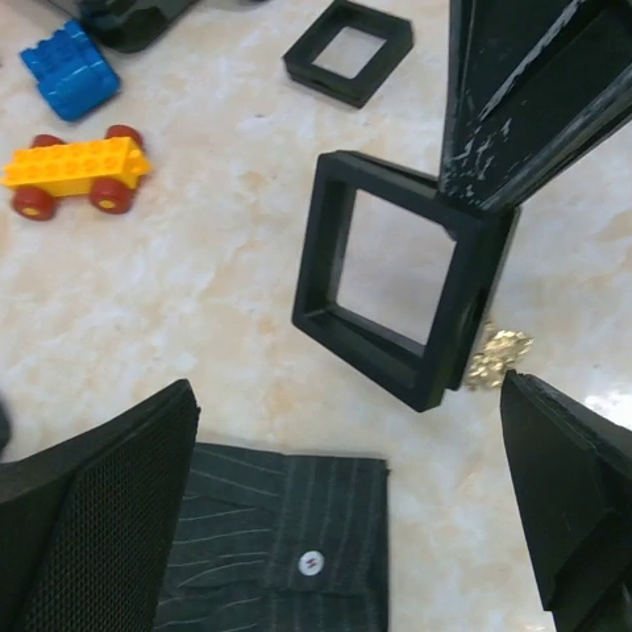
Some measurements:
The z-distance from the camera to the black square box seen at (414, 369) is 19.6 cm.
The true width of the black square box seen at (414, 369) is 6.9 cm.
